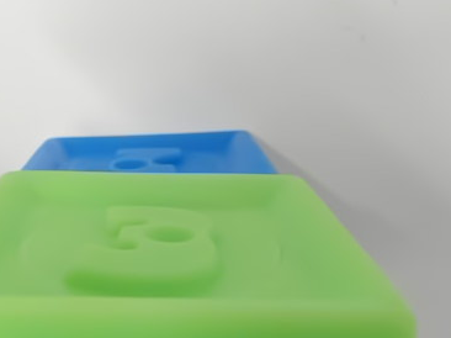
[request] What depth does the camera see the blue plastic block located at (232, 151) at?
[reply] Depth: 5.9 inches.
